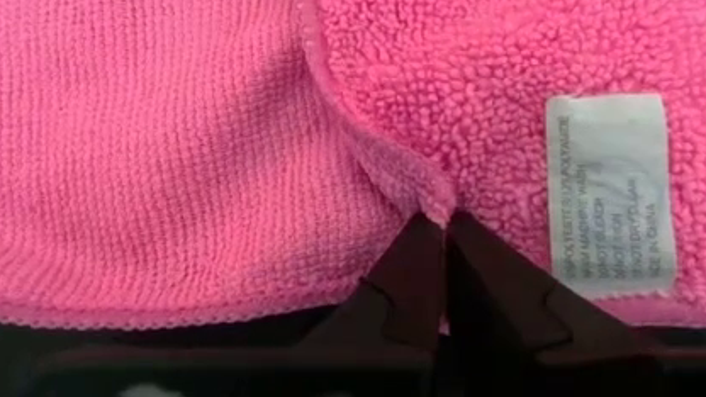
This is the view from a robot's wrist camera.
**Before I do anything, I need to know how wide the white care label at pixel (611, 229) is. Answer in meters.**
0.023 meters

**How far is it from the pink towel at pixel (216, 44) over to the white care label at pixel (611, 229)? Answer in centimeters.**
8.9 centimeters

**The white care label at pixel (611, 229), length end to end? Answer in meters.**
0.038 meters

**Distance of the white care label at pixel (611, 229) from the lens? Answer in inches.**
4.2 inches

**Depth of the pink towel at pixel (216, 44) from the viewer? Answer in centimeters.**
11.7 centimeters

